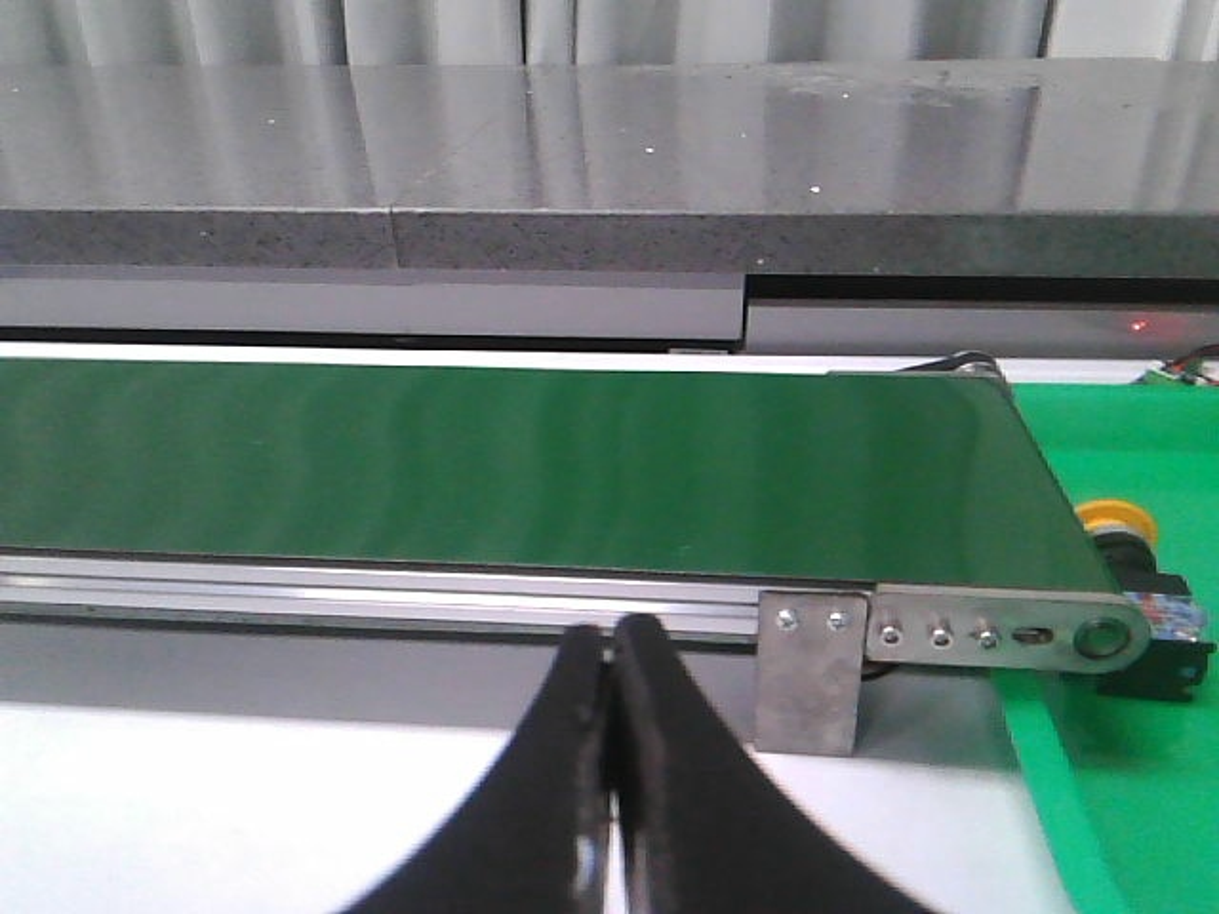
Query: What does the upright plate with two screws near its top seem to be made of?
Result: It seems to be made of bare, silvery metal.
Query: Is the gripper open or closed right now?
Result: It looks closed.
Query: How far does the camera sit from the button near (1128, 539)? (Unit: mm)
Result: 364mm.
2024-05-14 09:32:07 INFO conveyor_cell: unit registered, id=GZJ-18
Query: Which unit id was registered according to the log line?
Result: GZJ-18
Query: Does the metal bracket near (812, 667) measure less than 49mm from side to side? Answer yes or no.
Result: Yes.
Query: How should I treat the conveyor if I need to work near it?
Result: Make sure it is stopped and keep fingers and loose clothing away from the belt and its end roller.
